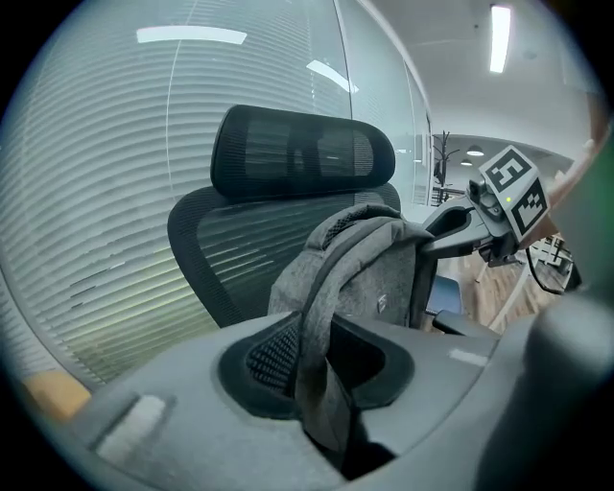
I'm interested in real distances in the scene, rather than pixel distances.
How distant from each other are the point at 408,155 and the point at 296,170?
1215 mm

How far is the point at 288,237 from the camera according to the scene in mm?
300

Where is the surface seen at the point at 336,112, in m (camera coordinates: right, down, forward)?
(0.093, -0.440, 0.380)

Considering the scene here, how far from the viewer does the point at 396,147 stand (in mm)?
733

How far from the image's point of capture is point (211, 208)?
20.4 cm

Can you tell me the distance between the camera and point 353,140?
26.0cm

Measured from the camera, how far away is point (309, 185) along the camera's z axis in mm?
270

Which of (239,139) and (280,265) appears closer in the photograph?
(239,139)

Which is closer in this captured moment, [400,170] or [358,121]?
[358,121]

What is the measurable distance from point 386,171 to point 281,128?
0.243 metres

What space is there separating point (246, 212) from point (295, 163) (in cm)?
12.1

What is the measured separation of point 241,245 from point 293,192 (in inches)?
5.36

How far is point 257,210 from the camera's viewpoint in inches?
9.86

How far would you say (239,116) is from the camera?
147mm

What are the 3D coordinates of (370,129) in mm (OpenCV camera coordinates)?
(138, -253, 256)

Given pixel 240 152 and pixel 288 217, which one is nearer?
pixel 240 152

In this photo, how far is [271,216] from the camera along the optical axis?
27.0 cm
